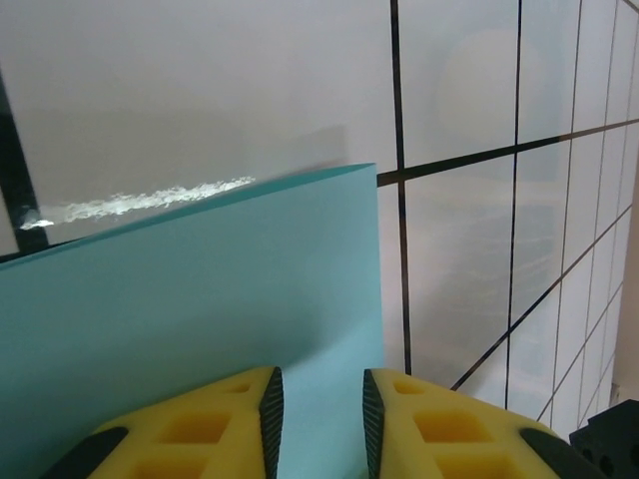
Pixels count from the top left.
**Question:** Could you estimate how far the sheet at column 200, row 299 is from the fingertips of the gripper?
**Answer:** ~38 mm.

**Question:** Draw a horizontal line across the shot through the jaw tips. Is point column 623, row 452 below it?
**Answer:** Yes.

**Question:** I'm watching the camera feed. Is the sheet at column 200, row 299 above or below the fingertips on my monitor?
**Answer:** Above.

